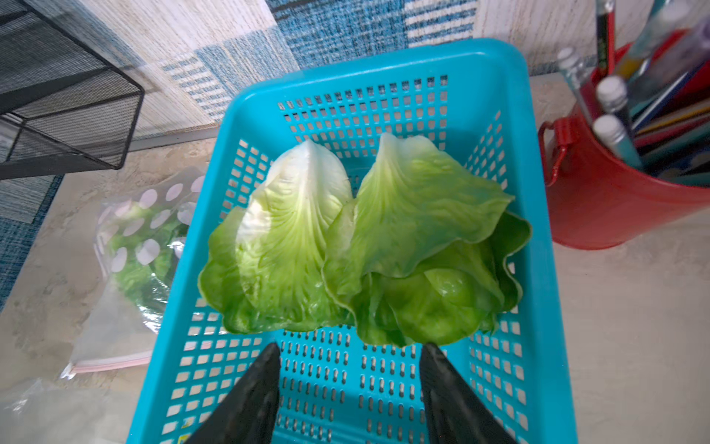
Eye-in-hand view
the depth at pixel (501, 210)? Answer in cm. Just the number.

12.6

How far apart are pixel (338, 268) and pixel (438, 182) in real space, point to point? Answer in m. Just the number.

0.088

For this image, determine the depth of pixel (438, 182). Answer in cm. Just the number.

16.9

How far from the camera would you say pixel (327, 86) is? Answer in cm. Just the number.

23.5

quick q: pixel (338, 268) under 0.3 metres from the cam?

yes

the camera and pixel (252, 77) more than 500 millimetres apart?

no

